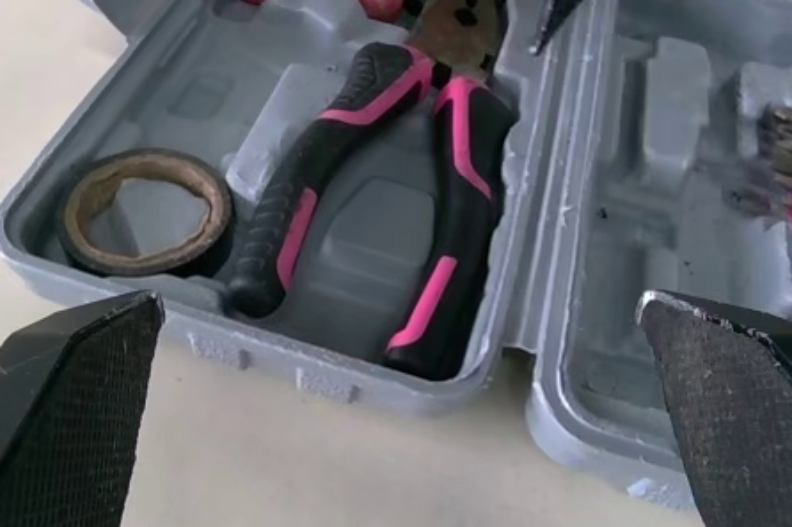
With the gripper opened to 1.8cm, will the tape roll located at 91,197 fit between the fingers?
no
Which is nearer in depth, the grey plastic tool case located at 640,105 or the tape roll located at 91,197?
the tape roll
